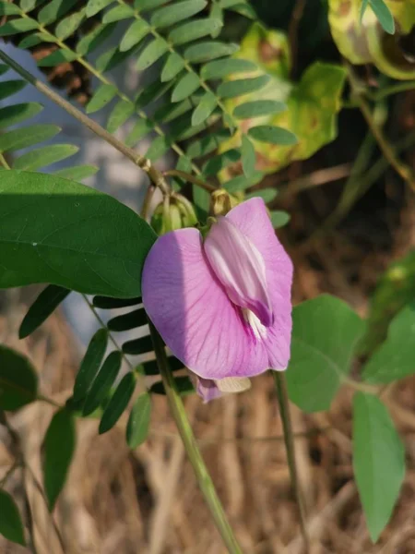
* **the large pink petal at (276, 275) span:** 4 centimetres
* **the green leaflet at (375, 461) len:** 4 centimetres
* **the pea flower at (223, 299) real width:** 4 centimetres
